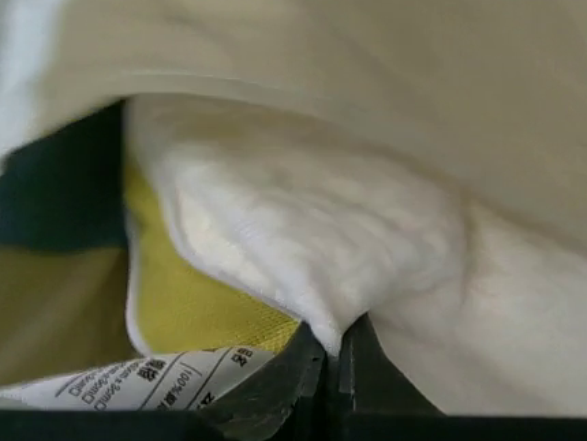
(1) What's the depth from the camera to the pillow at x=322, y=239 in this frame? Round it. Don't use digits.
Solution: thirteen centimetres
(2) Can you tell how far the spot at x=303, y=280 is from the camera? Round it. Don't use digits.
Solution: twelve centimetres
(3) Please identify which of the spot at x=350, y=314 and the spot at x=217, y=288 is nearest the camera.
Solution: the spot at x=350, y=314
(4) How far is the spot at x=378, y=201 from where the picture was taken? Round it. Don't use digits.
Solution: fifteen centimetres
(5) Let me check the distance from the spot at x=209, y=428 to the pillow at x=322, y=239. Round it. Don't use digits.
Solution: nine centimetres
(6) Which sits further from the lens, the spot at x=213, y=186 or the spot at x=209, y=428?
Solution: the spot at x=213, y=186
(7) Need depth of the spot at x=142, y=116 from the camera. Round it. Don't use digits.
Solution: sixteen centimetres
